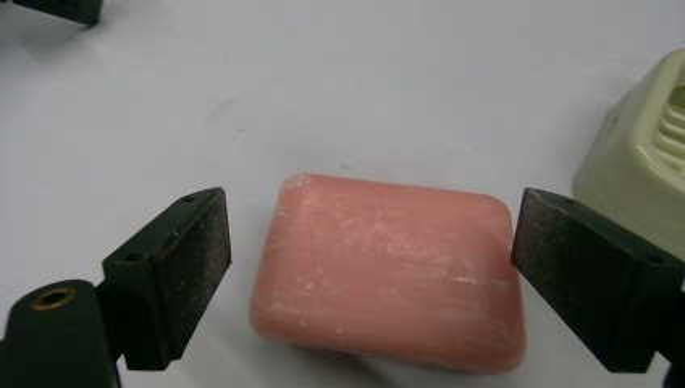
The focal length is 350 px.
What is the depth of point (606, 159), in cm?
12.9
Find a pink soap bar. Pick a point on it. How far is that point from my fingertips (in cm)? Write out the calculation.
Where the fingertips would meet: at (369, 214), depth ≈ 11.2 cm
Pink soap bar: at (388, 277), depth ≈ 10.0 cm
Ahead = object depth − fingertip depth = 10.0 − 11.2 = -1.2 cm
Right of the fingertips ≈ 0.4 cm
Down from the fingertips ≈ 1.7 cm
Distance = √(ahead² + right² + down²) = √((-1.2)² + 0.4² + 1.7²) = 2.1 cm
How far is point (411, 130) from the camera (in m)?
0.165
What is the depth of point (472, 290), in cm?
9.8
